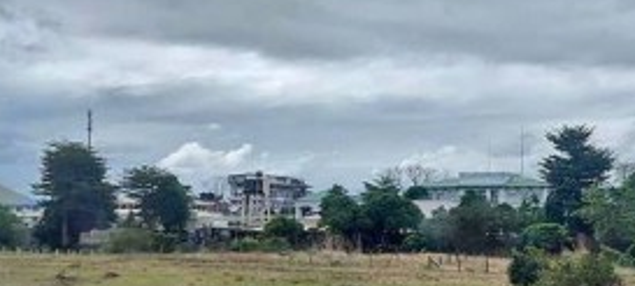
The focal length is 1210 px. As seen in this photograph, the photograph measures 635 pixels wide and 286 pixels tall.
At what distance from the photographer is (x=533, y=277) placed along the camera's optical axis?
42256 millimetres

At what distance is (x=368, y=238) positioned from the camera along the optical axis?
7863cm

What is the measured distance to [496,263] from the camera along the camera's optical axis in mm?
64074

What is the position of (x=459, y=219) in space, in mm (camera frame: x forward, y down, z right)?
(75276, 4822, 8884)

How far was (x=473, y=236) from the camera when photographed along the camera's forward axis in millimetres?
74999

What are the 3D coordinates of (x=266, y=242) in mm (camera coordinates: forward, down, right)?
(73422, 6017, -2995)

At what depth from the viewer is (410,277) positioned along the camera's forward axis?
53.7 m

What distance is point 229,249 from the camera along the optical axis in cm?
7475

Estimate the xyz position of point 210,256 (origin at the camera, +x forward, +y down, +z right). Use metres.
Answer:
(67.12, 6.23, -5.73)

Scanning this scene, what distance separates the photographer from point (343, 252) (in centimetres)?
7181

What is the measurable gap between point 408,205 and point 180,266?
23298 millimetres

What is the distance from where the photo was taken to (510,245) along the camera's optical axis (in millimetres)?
77113

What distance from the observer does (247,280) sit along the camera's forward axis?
2030 inches
